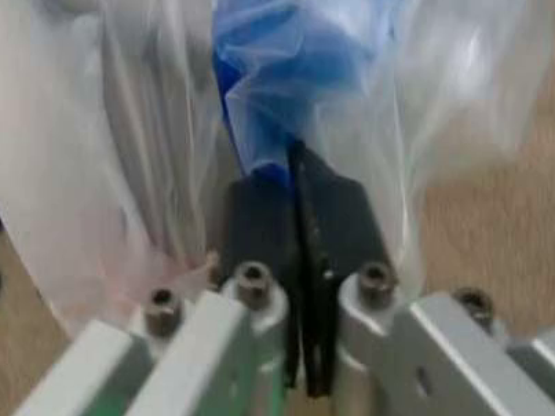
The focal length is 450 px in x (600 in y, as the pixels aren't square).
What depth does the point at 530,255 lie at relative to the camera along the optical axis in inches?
21.09

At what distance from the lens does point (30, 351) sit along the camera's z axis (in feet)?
1.60

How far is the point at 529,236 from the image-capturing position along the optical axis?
54.8 centimetres

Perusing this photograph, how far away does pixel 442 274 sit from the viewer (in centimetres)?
52.8

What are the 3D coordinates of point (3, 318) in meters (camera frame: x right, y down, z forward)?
(-0.321, 0.098, 0.505)

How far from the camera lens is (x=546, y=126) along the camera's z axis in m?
0.62

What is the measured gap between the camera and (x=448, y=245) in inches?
21.48

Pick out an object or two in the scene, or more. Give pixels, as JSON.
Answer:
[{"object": "blue-patched film", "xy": [306, 13]}]

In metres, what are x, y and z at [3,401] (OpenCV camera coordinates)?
(-0.294, 0.156, 0.466)

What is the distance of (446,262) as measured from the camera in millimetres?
536

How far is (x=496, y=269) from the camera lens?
53.0 centimetres
